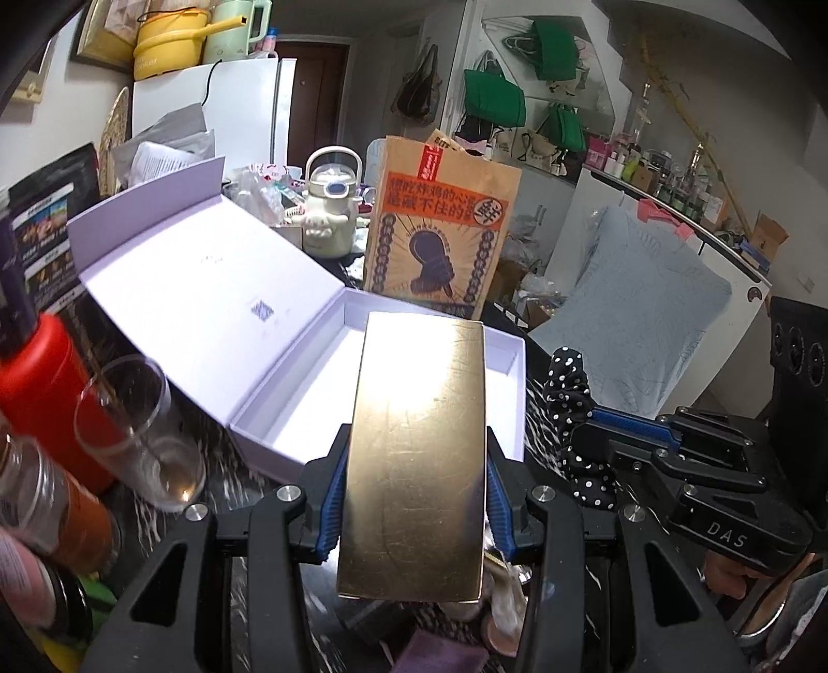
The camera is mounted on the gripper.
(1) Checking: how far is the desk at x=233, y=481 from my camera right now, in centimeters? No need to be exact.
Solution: 23cm
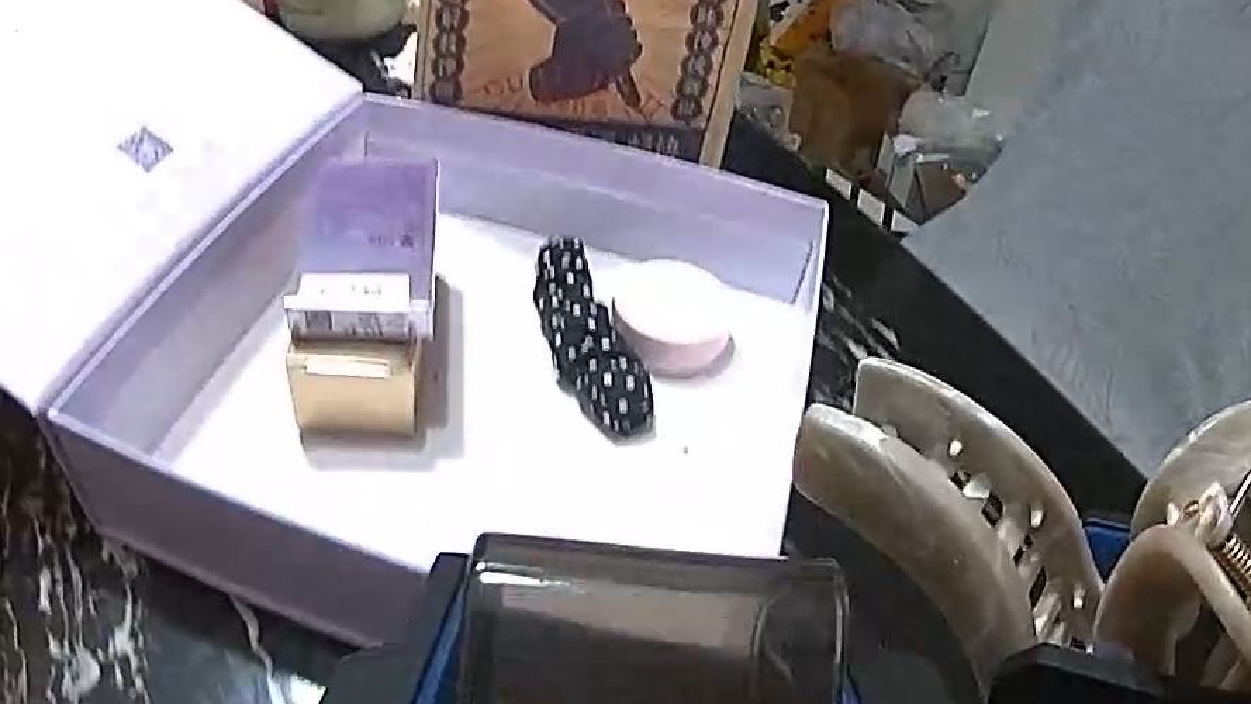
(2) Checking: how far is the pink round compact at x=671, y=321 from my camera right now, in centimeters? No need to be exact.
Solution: 34cm
